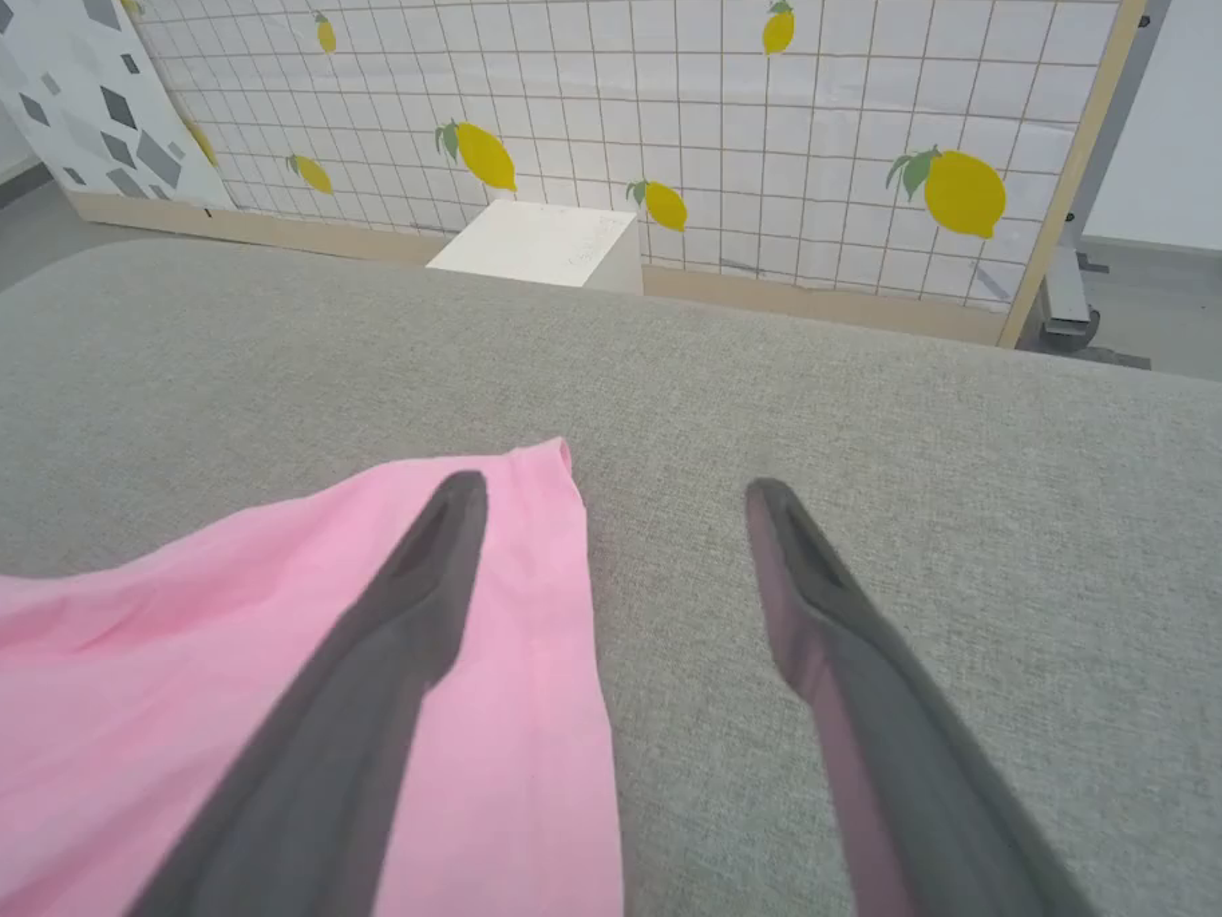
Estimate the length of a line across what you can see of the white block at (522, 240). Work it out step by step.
Physical size: about 21.8 cm
Endpoints: (460, 233), (639, 253)
Size in pixels = sqrt((639 - 460)^2 + (253 - 233)^2) = 180 px
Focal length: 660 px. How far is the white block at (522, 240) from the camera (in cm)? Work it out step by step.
Depth = focal length * physical size / size in pixels = 660 * 21.8 / 180 = 79.9 cm
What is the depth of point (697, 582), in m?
0.202
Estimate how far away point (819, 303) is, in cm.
75.1
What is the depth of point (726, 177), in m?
0.697
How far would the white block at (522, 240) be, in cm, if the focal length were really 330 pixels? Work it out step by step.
Depth = focal length * physical size / size in pixels = 330 * 21.8 / 180 = 40.0 cm
